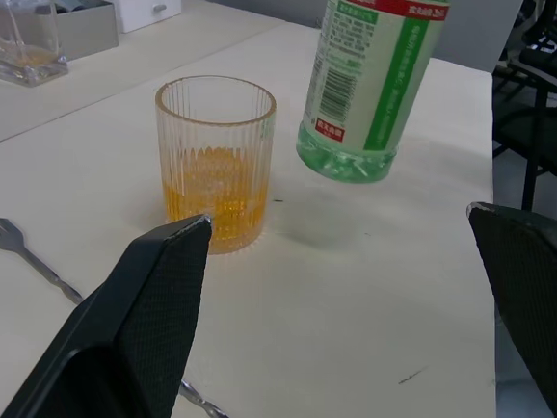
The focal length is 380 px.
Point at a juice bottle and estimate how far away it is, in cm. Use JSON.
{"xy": [387, 4], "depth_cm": 18.2}
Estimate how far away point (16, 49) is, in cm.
37.1
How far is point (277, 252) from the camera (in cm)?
25.5
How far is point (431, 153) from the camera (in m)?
0.395
